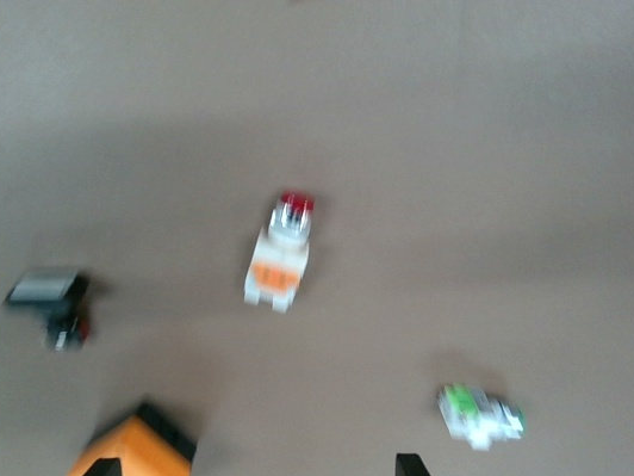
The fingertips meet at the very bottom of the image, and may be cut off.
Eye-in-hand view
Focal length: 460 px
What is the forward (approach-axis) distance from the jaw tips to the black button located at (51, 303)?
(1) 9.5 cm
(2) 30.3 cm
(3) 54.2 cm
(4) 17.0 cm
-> (4)
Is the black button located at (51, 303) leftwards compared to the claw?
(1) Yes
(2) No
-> (1)
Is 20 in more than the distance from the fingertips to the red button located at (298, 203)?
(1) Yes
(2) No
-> (1)
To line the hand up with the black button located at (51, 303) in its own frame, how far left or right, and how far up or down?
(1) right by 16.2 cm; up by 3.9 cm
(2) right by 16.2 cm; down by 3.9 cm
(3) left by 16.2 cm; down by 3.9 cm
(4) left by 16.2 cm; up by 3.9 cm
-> (4)
